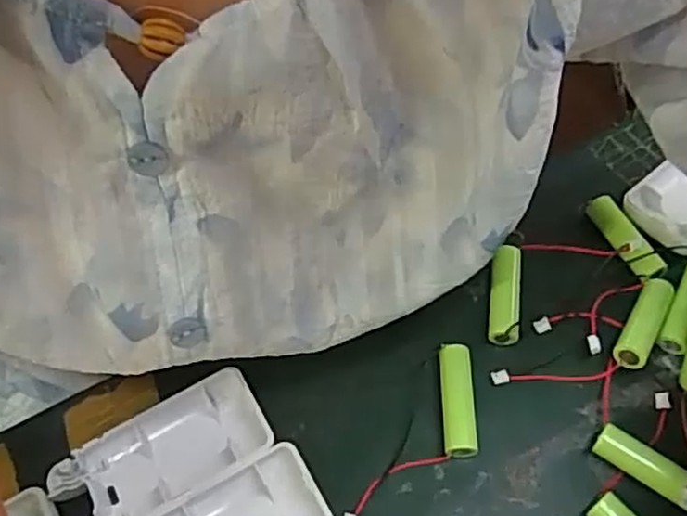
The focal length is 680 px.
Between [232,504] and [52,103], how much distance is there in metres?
0.180

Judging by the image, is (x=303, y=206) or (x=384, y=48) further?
(x=303, y=206)

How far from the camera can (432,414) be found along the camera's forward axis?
31.7 centimetres

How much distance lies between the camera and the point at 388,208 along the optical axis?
0.276 meters

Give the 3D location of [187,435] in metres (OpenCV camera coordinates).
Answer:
(-0.072, 0.082, 0.316)

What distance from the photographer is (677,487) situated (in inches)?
10.75

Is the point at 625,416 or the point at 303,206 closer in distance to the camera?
the point at 303,206

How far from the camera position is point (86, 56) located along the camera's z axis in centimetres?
20.4

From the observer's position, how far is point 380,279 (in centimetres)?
28.5

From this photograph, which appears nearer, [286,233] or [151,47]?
[151,47]

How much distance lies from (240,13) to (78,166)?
0.236 feet

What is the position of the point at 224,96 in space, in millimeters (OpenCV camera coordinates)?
(-36, -50, 211)

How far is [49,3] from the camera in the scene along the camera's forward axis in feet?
0.634

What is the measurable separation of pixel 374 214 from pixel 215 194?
68 mm

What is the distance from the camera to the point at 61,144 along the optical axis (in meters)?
0.219

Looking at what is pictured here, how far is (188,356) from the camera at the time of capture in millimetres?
267

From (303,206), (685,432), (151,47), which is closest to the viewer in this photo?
(151,47)

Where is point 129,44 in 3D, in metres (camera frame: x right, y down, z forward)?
(-0.066, -0.066, 0.212)

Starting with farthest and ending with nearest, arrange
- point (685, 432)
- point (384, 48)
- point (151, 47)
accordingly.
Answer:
point (685, 432)
point (384, 48)
point (151, 47)

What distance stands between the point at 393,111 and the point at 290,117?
4.7 cm

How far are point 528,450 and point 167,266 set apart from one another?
0.176 m

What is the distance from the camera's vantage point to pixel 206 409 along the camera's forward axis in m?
0.319

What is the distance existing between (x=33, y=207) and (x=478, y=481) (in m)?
0.209
